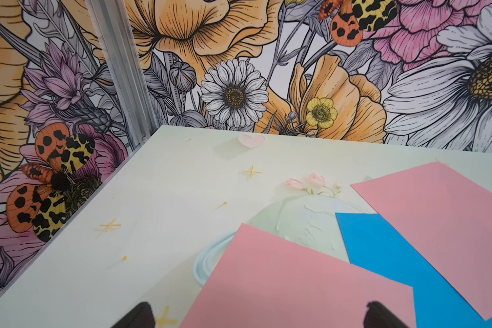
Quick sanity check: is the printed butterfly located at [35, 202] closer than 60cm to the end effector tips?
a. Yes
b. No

a

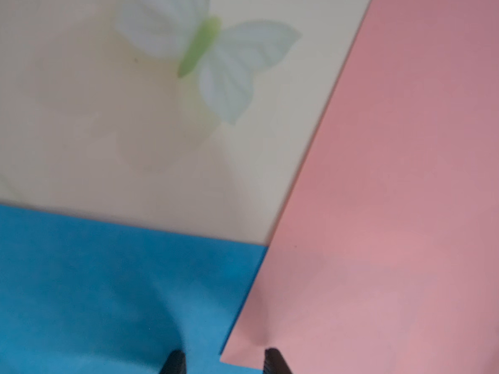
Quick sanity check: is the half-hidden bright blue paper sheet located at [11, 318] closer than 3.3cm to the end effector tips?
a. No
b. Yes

a

